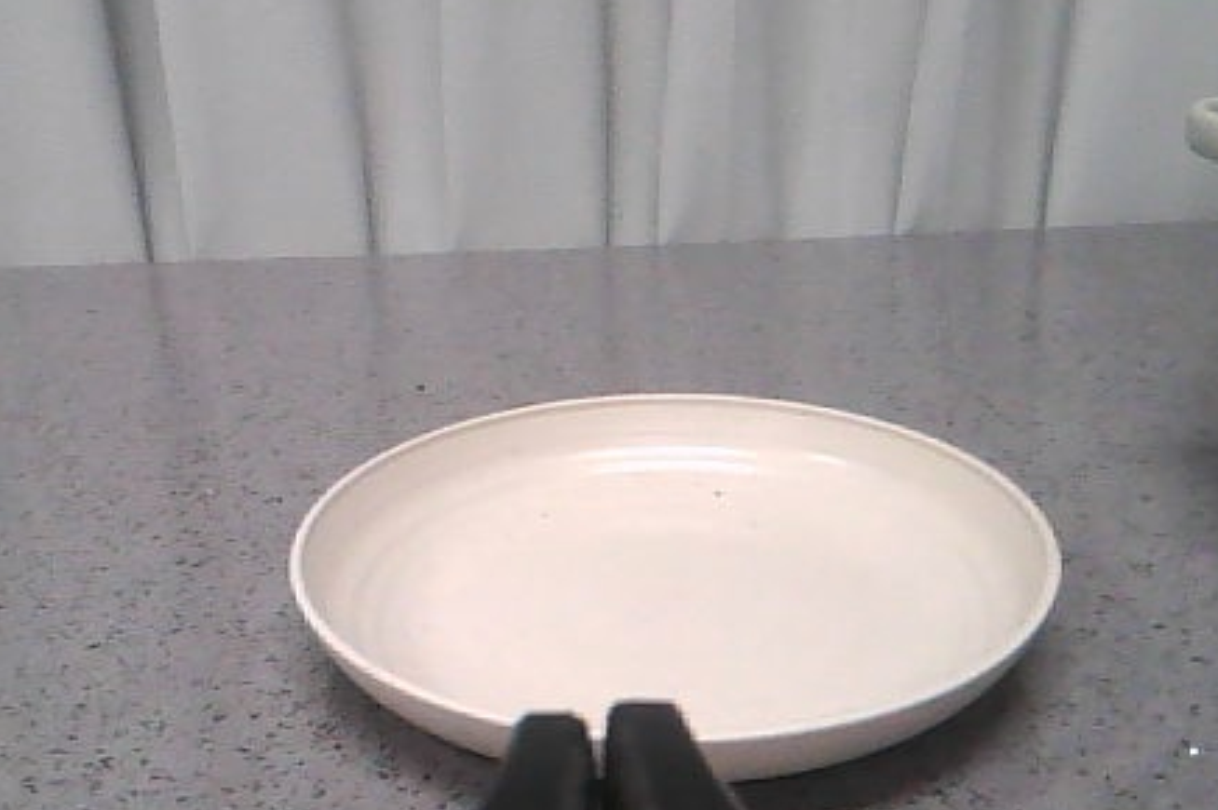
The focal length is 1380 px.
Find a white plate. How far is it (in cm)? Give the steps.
Location: (819, 579)
Edges: (295, 546), (1043, 616)
Span in pixels = √((1043 − 295)² + (616 − 546)²) = 751 px
True span ≈ 18.7 cm
Distance from the camera = focal length × true span ÷ span in pixels = 1380 × 18.7 ÷ 751 = 34.4 cm
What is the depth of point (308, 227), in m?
0.751
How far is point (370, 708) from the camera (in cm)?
33.9
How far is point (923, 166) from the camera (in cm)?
75.1
